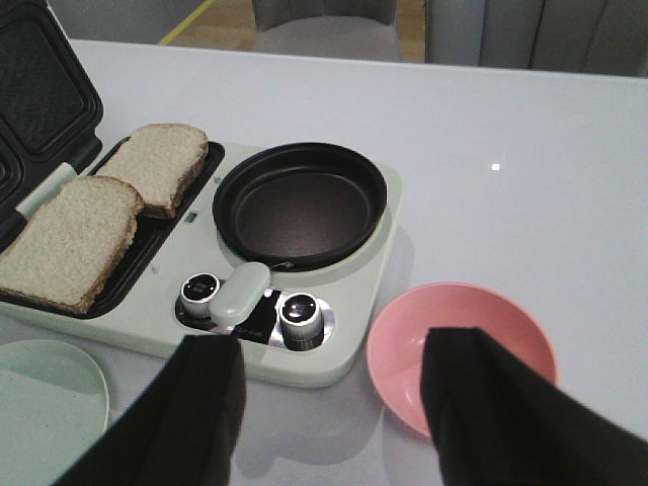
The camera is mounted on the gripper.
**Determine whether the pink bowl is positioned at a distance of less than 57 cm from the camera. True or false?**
true

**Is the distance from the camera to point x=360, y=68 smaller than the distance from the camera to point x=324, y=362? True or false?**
false

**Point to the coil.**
not in frame

